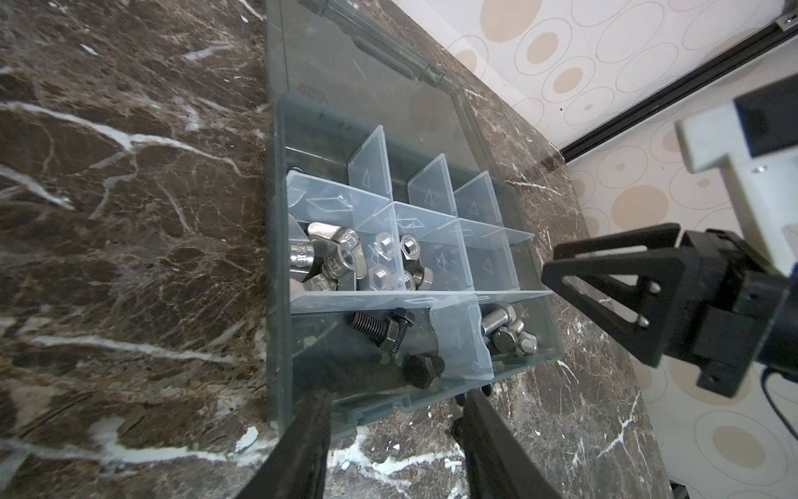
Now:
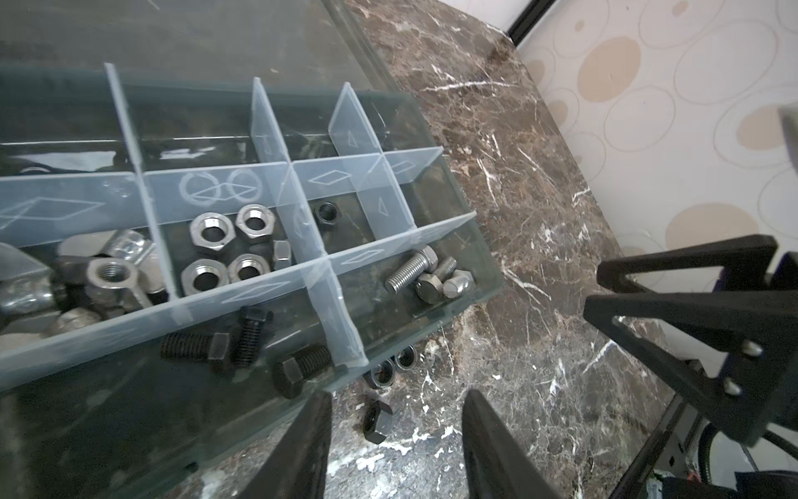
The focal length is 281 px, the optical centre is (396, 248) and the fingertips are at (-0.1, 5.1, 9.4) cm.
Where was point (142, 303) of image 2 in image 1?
[354, 284]
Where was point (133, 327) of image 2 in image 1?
[358, 300]
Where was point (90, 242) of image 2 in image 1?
[326, 230]
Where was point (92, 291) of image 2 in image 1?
[334, 265]
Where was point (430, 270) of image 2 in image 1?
[507, 325]
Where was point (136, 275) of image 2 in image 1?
[355, 263]
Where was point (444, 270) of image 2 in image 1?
[516, 328]
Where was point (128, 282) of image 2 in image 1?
[353, 267]
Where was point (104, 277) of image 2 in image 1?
[343, 258]
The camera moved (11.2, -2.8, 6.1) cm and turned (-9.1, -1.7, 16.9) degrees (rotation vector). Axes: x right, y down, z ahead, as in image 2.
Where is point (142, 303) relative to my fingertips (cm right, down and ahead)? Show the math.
In image 1: (354, 284)
Lens distortion: small
Without the rotation = (354, 284) rotated by (9.1, 1.7, -16.9) degrees = (368, 249)
Shift in x = 368 - 142 = 226 px
Pixels from centre = 368 - 396 = -28 px
Depth = (focal length * move right - pixels from centre * move ahead) / shift = (281 * 11.2 - (-28) * 6.1) / 226 = (3147.2 - (-170.8)) / 226 = 3318 / 226 = 14.7 cm
Right of the camera: about -13.3 cm
Down from the camera: about 2.7 cm
From the fingertips = (right, down, depth) - fingertips = (-13.3, 2.7, 14.7) - (-0.1, 5.1, 9.4) = (-13.2, -2.4, 5.3) cm
Between the fingers? no
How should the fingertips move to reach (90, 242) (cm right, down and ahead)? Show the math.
In image 1: (326, 230)
Lens distortion: small
Without the rotation = (326, 230) rotated by (9.1, 1.7, -16.9) degrees = (325, 206)
Shift in x = 325 - 90 = 235 px
Pixels from centre = 325 - 396 = -71 px
Depth = (focal length * move right - pixels from centre * move ahead) / shift = (281 * 11.2 - (-71) * 6.1) / 235 = (3147.2 - (-433.1)) / 235 = 3580.3 / 235 = 15.2 cm
Right of the camera = (x - centre x) * depth / focal length = (90 - 396) * 15.2 / 281 = -16.6 cm
Down from the camera = (y - centre y) * depth / focal length = (242 - 248) * 15.2 / 281 = -0.3 cm
From the fingertips = (right, down, depth) - fingertips = (-16.6, -0.3, 15.2) - (-0.1, 5.1, 9.4) = (-16.5, -5.4, 5.8) cm
Between the fingers? no
